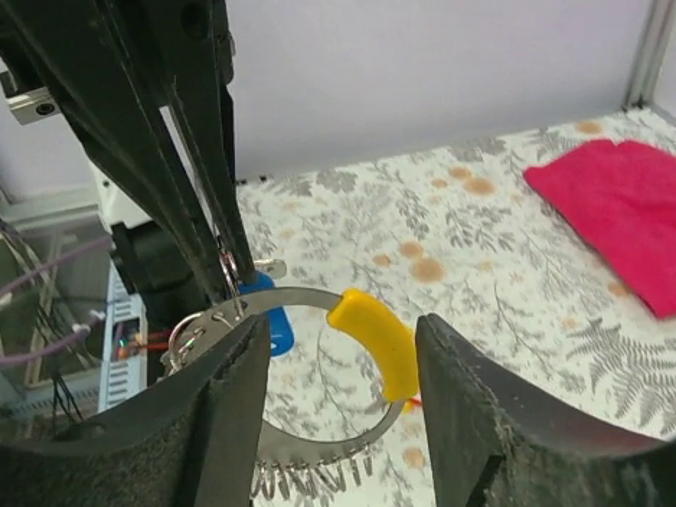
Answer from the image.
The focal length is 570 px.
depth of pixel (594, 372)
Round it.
21 inches

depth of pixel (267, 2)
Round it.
29 inches

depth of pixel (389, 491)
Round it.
18 inches

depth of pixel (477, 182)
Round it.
30 inches

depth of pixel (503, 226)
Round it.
28 inches

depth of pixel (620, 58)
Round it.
35 inches

